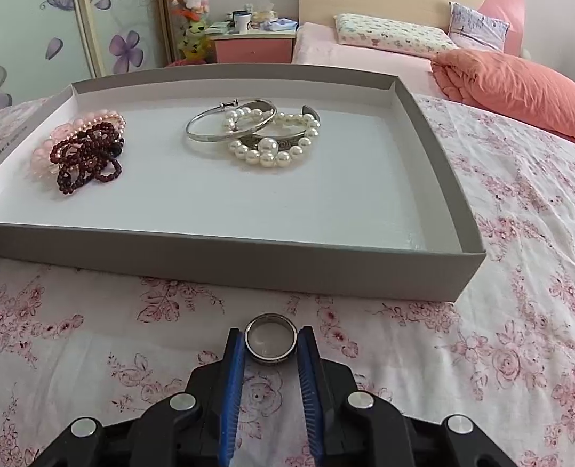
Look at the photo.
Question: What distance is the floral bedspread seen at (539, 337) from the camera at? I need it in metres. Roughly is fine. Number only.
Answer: 0.12

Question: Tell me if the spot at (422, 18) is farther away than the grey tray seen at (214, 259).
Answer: yes

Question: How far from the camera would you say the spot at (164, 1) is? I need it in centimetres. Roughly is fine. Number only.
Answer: 165

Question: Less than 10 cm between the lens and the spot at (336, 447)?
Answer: yes

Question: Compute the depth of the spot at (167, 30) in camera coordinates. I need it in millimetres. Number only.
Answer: 1806

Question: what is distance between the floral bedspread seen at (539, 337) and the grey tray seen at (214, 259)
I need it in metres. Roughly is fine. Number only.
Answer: 0.16

